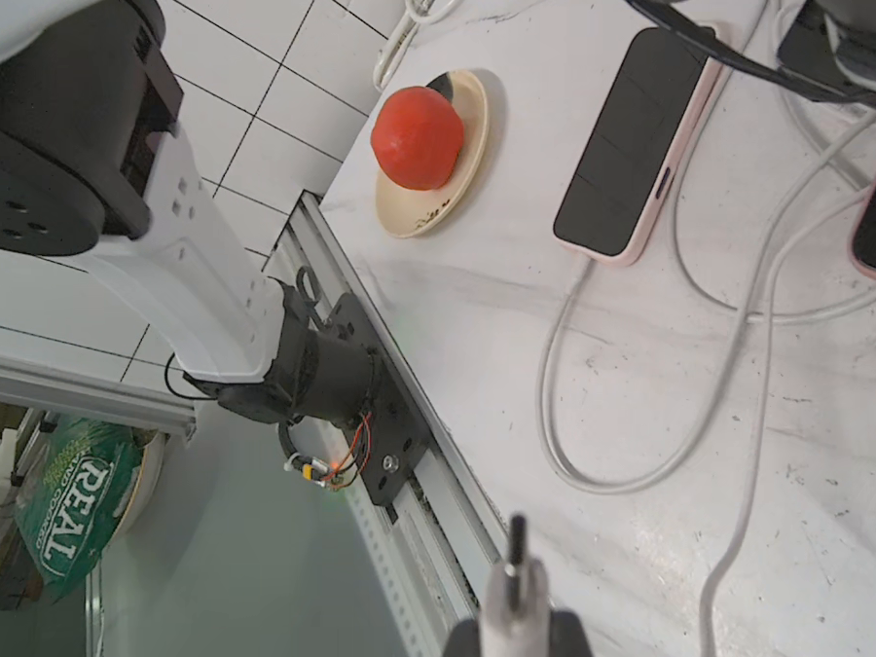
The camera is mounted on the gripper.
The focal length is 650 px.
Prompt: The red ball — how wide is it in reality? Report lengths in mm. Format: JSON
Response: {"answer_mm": 73}

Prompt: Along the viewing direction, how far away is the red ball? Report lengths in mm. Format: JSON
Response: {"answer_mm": 538}

